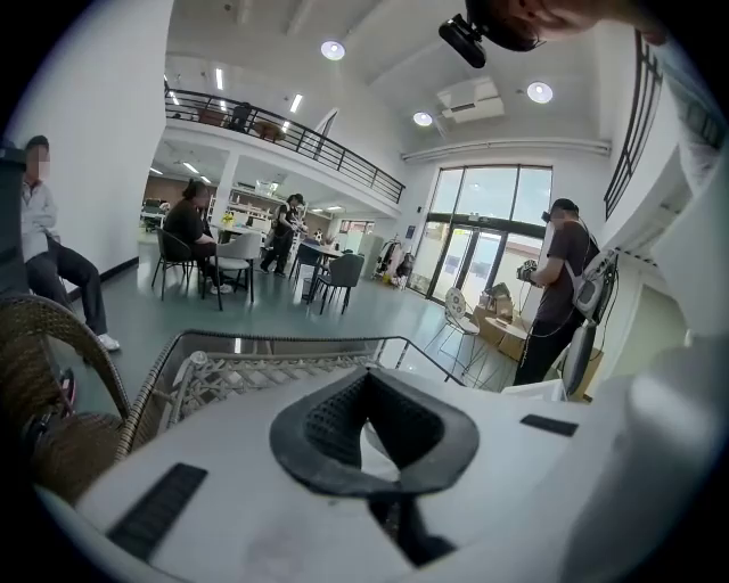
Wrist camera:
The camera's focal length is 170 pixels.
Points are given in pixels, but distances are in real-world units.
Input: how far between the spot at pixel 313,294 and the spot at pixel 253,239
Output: 106.6 cm
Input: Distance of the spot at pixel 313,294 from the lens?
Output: 220.9 cm
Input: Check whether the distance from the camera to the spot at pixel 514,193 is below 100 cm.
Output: no
